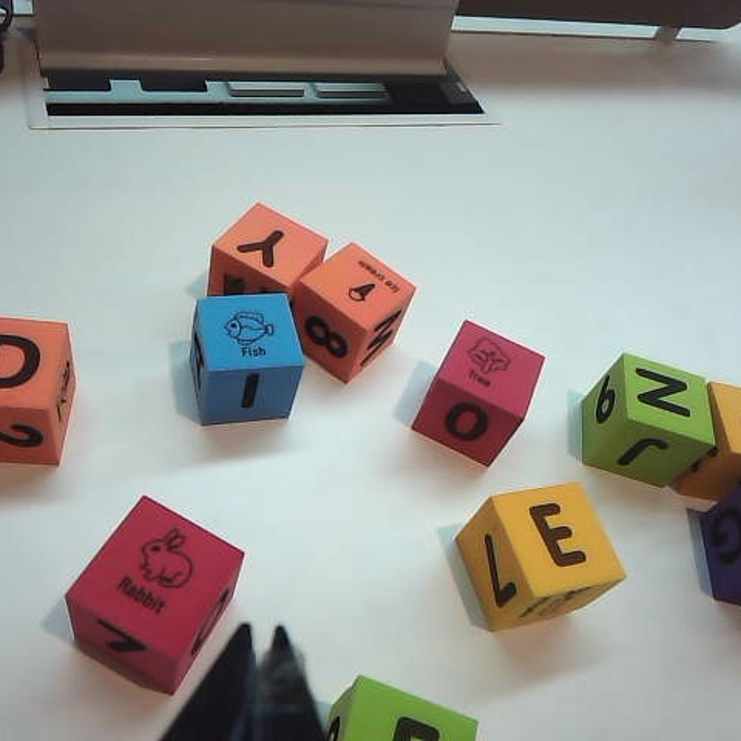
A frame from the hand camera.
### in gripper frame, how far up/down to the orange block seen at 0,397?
81 mm down

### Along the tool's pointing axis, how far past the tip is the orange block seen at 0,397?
~201 mm

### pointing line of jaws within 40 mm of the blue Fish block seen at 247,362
no

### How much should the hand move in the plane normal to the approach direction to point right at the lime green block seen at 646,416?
181 mm to the right / 129 mm down

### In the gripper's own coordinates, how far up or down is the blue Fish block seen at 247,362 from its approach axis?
86 mm down

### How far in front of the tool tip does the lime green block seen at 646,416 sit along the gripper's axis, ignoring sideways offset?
~263 mm

